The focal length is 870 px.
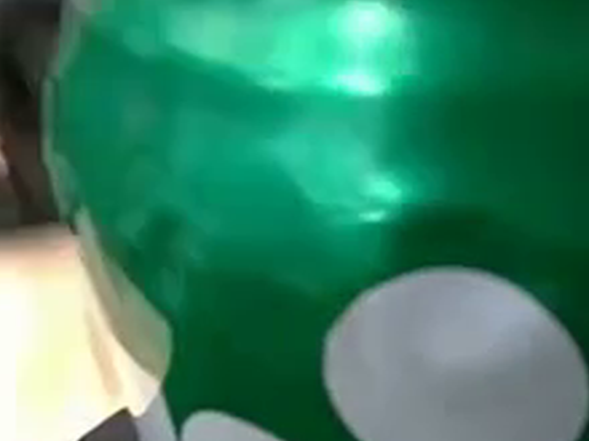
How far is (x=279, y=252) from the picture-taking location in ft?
0.168

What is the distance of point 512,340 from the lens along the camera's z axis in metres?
0.047

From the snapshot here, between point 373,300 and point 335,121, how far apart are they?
0.010m

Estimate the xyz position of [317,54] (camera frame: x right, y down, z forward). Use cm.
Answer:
(0.1, -0.9, 4.9)

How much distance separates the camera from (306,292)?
0.168 feet

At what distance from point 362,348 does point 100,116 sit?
2.4cm

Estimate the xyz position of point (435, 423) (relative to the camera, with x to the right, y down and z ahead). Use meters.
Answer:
(0.008, 0.012, 0.050)

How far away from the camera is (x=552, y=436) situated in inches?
1.91

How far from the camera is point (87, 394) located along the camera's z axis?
47.3 centimetres

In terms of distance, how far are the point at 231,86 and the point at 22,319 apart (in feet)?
1.655

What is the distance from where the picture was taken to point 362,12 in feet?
0.155

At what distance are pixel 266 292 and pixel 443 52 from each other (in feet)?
0.058

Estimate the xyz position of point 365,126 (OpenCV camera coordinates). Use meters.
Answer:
(0.004, -0.005, 0.048)

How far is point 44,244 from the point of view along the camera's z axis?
0.590 metres

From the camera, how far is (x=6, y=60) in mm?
533

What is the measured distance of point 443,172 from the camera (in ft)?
0.153
